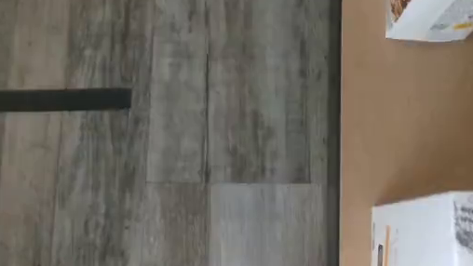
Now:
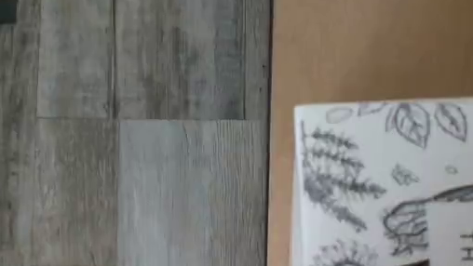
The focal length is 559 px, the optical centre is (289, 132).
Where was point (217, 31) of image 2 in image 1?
[287, 113]
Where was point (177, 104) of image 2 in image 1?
[256, 171]
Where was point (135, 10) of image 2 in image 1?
[223, 97]
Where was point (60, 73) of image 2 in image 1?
[164, 146]
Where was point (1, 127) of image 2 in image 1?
[117, 190]
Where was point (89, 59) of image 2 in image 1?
[187, 136]
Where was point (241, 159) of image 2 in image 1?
[307, 215]
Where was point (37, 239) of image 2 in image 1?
out of view
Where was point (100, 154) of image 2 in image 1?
[195, 211]
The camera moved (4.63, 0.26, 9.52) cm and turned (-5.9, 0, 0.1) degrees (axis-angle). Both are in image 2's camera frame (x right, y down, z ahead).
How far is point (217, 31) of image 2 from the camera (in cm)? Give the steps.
Match in image 1: (287, 113)
Lens distortion: small
Corrected for the turn = (287, 113) rotated by (5.9, 0, -0.1) degrees = (287, 55)
Shift in x = 287 - 217 = 70 px
Pixels from centre = 287 - 289 = -2 px
Depth = (focal length * move right - pixels from centre * move ahead) / shift = (559 * 4.63 - (-2) * 9.52) / 70 = (2588.17 - (-19.04)) / 70 = 2607.21 / 70 = 37.2 cm
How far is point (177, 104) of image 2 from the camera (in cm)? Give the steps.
Match in image 1: (256, 171)
Lens distortion: small
Corrected for the turn = (256, 171) rotated by (5.9, 0, -0.1) degrees = (256, 113)
Shift in x = 256 - 177 = 79 px
Pixels from centre = 256 - 289 = -33 px
Depth = (focal length * move right - pixels from centre * move ahead) / shift = (559 * 4.63 - (-33) * 9.52) / 79 = (2588.17 - (-314.16)) / 79 = 2902.33 / 79 = 36.7 cm
